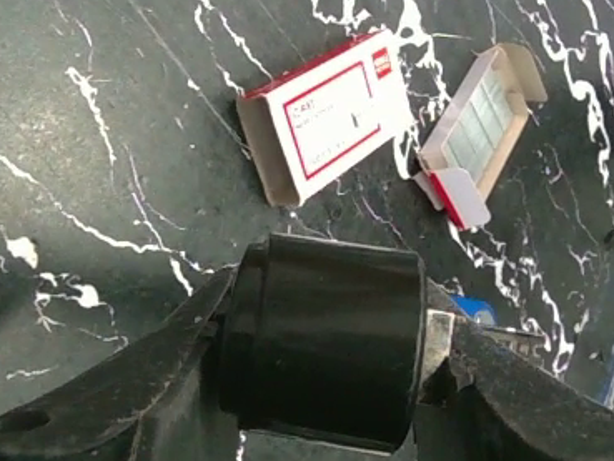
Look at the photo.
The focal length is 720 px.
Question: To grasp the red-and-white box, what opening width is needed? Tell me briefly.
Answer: It measures about 0.039 meters.

